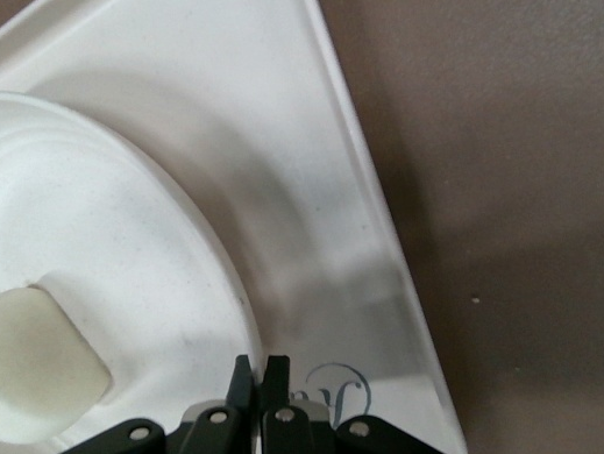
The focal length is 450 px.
Of the tray at [268, 98] and the bun at [28, 367], the one sitting further away is the bun.
Between the point at [592, 277] and the point at [407, 391], the one that comes first in depth is the point at [592, 277].
The distance between the camera and the point at [293, 83] comes out to 13.7 cm.
